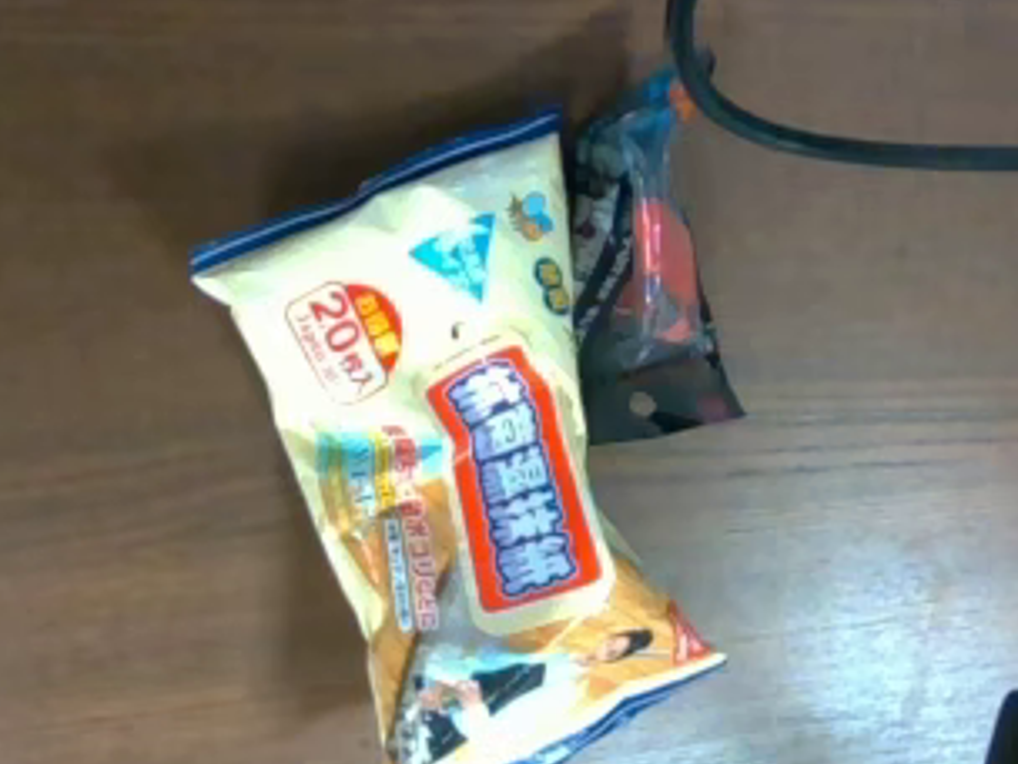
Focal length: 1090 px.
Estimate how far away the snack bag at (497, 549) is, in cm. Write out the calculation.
True span ≈ 20.8 cm
Edge pixels: (370, 182), (568, 755)
Span in pixels = √((568 − 370)² + (755 − 182)²) = 606 px
Distance = focal length × true span ÷ span in pixels = 1090 × 20.8 ÷ 606 = 37.4 cm
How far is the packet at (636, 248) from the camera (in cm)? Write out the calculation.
True span ≈ 11.9 cm
Edge pixels: (613, 107), (667, 431)
Span in pixels = √((667 − 613)² + (431 − 107)²) = 328 px
Distance = focal length × true span ÷ span in pixels = 1090 × 11.9 ÷ 328 = 39.5 cm
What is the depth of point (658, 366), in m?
0.397
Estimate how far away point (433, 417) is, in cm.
36.5
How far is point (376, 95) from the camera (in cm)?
37.8
